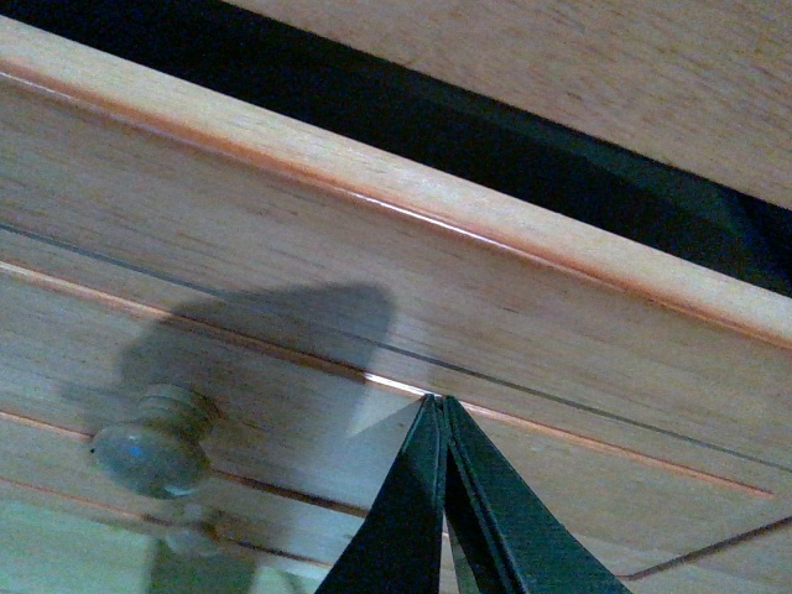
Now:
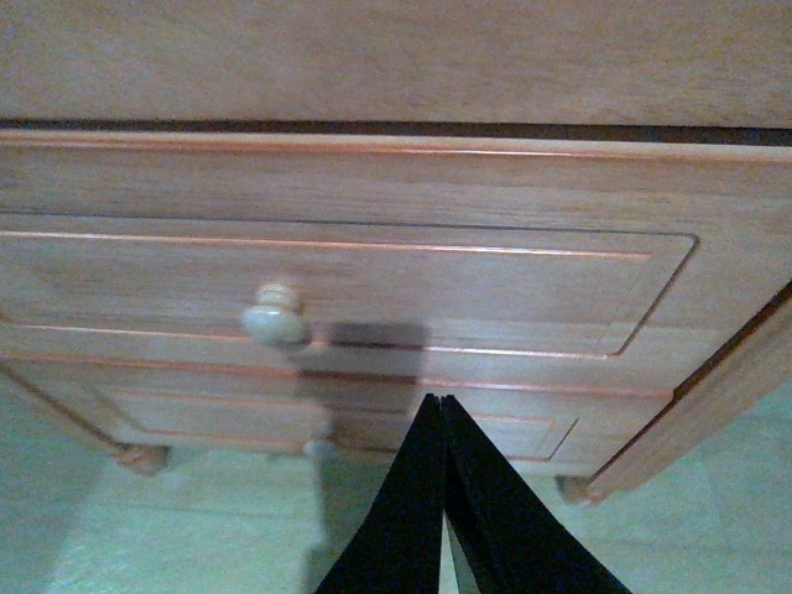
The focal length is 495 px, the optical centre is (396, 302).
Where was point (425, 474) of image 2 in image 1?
on the gripper
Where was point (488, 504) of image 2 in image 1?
on the gripper
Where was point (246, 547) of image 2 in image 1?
out of view
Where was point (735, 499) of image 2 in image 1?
out of view
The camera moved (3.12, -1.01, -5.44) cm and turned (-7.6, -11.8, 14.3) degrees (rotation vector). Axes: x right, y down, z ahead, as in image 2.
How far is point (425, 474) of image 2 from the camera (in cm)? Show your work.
Same point in image 1: it moves with the camera, so can't triangulate
Estimated depth ≈ 7.4 cm
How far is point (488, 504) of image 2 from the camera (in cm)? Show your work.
Same point in image 1: it moves with the camera, so can't triangulate
Estimated depth ≈ 6.8 cm
